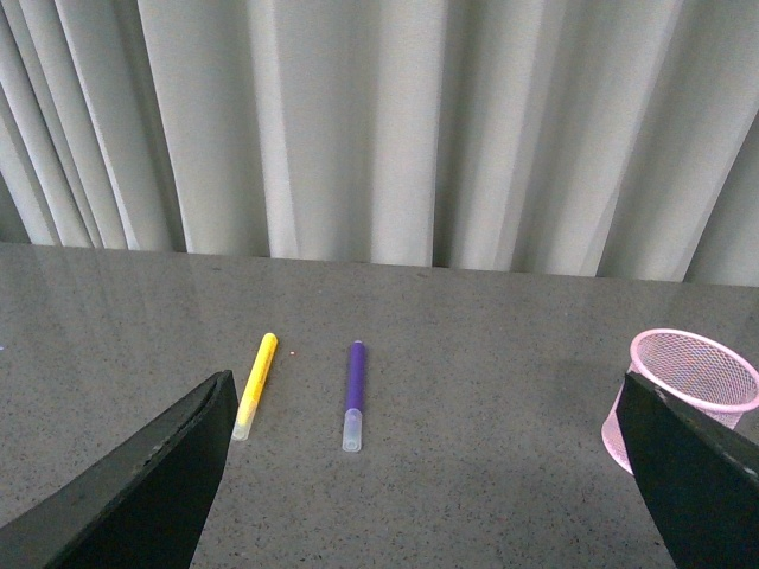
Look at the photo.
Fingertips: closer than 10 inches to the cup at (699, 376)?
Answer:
no
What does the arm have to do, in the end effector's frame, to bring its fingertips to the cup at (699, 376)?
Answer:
right by 10.1 inches / down by 7.3 inches / forward by 8.8 inches
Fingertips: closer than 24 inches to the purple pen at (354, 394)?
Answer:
yes
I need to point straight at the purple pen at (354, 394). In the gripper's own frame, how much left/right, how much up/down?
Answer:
left by 1.3 inches / down by 9.1 inches
